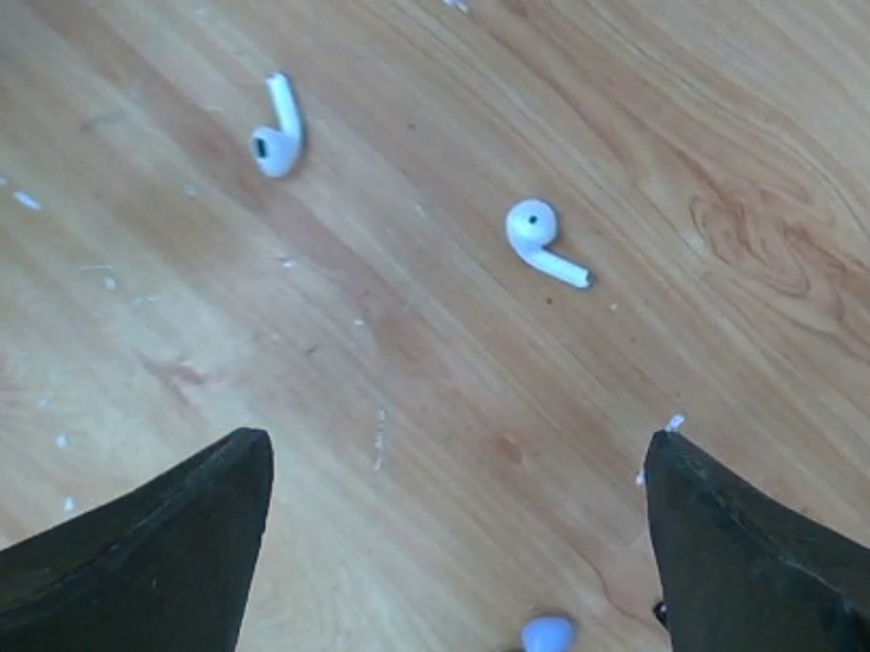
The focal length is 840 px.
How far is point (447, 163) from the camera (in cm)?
26.7
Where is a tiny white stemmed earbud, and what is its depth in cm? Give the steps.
Location: (275, 145)
Edges: (277, 74), (277, 178)
Size in the image = 178 - 74 = 104 px
Actual size: about 3.3 cm
Distance from the camera = focal length * actual size / size in the image = 840 * 3.3 / 104 = 26.7 cm
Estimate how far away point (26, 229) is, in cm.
27.2
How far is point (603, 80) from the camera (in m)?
0.26
